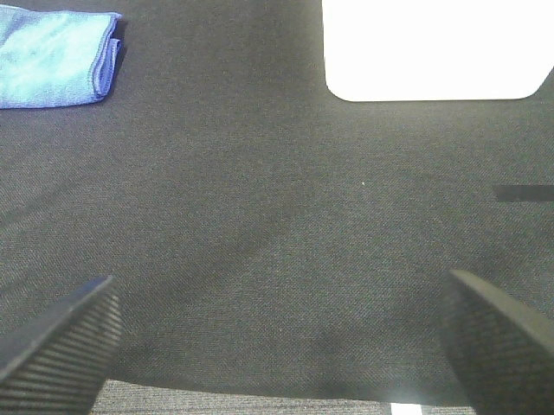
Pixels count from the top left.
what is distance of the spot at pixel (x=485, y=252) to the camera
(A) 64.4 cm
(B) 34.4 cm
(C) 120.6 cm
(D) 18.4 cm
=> B
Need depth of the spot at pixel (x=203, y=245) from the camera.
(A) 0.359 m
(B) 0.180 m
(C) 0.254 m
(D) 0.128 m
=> A
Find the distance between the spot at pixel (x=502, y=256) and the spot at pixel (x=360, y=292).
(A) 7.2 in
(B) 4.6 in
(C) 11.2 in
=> B
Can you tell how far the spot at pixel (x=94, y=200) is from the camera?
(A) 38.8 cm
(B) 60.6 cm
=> A
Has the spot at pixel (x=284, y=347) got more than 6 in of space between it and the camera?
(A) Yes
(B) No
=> A
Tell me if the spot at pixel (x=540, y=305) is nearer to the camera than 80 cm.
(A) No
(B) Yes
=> B
